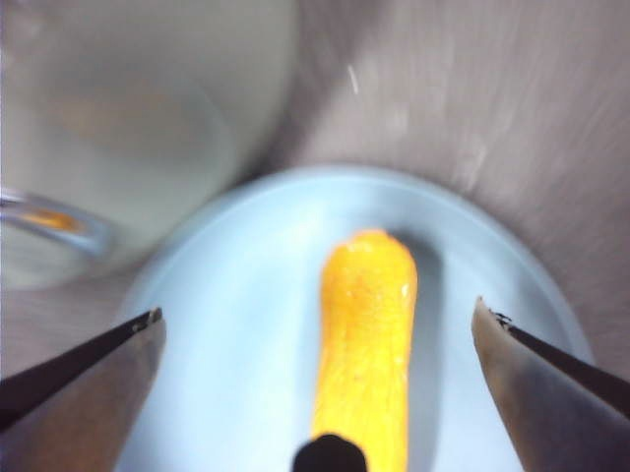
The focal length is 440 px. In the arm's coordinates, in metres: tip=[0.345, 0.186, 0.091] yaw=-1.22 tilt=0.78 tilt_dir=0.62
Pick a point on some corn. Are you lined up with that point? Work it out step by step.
Corn: at (365, 334)
Spot straight below the gripper: (344, 337)
Offset right in the image ≈ 0.008 m
Offset up in the image ≈ 0.001 m
Image right, in the arm's axes = (cos(yaw), sin(yaw)) = (cos(-1.22), sin(-1.22)) = (0.344, -0.939)
Image up, in the arm's axes = (-sin(yaw), cos(yaw)) = (0.939, 0.344)
Move = offset right × image right + offset up × image up = 0.008 × (0.344, -0.939) + 0.001 × (0.939, 0.344) = (0.004, -0.007) m
New position = tip + move = (0.345, 0.186) + (0.004, -0.007) = (0.349, 0.179) m
Length of the move = √(0.004² + (-0.007)²) = 0.008 m
Lined up (within 0.02 m)? 0.008 < 0.02, so yes
